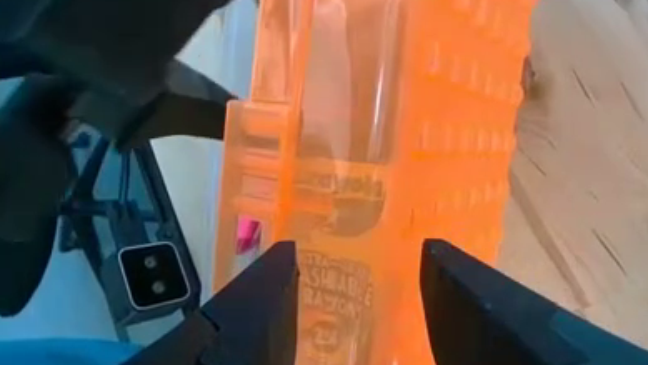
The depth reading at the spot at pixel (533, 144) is 24 centimetres.
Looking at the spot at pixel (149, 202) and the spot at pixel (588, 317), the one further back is the spot at pixel (149, 202).
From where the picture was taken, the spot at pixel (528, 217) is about 24 centimetres away.
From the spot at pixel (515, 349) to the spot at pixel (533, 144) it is 19 centimetres.
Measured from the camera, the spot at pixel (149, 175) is 41 centimetres away.
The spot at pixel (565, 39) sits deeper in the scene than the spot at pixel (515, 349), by 16 centimetres.
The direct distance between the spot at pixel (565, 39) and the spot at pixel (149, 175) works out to 30 centimetres.
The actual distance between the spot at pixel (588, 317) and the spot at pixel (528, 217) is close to 5 centimetres.
